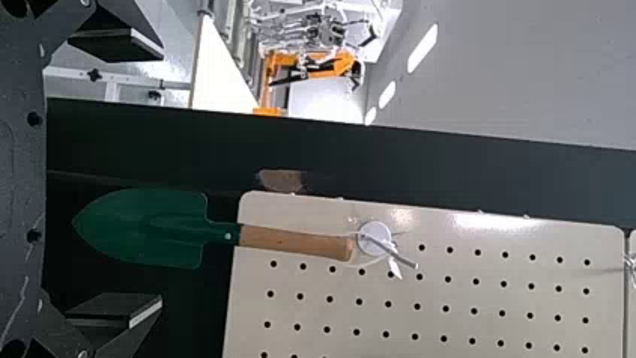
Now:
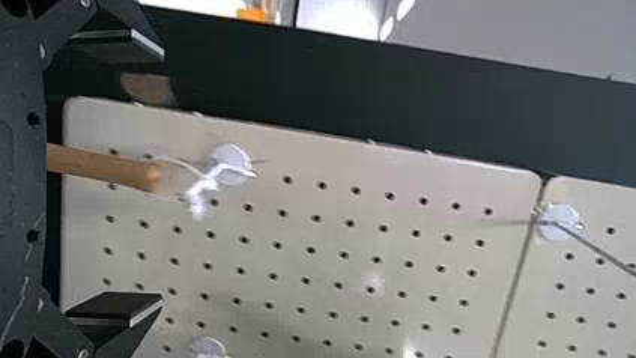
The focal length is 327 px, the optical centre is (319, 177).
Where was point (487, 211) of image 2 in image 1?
[586, 262]
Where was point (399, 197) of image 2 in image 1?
[512, 255]
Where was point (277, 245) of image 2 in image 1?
[416, 307]
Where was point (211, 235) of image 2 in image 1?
[359, 302]
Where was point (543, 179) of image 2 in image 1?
[626, 232]
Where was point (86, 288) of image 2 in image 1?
out of view
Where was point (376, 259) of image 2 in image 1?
[501, 313]
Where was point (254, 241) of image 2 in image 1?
[397, 304]
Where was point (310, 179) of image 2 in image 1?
[440, 245]
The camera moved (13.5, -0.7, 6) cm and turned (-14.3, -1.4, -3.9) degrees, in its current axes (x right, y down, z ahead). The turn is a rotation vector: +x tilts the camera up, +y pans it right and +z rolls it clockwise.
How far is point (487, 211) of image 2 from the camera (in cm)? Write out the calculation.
Same point in image 1: (586, 262)
Lens distortion: small
Corrected for the turn = (586, 262) rotated by (14.3, 1.4, 3.9) degrees = (585, 197)
Parallax in x = 585 - 487 = 98 px
Pixels from centre = 585 - 319 = 266 px
Depth = (focal length * move right - pixels from centre * move ahead) / parallax = (327 * 13.5 - 266 * 6) / 98 = (4414.5 - 1596) / 98 = 2818.5 / 98 = 28.8 cm
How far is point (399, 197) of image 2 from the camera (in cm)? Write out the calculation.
Same point in image 1: (512, 255)
Lens distortion: small
Corrected for the turn = (512, 255) rotated by (14.3, 1.4, 3.9) degrees = (514, 185)
Parallax in x = 514 - 399 = 115 px
Pixels from centre = 514 - 319 = 195 px
Depth = (focal length * move right - pixels from centre * move ahead) / parallax = (327 * 13.5 - 195 * 6) / 115 = (4414.5 - 1170) / 115 = 3244.5 / 115 = 28.2 cm
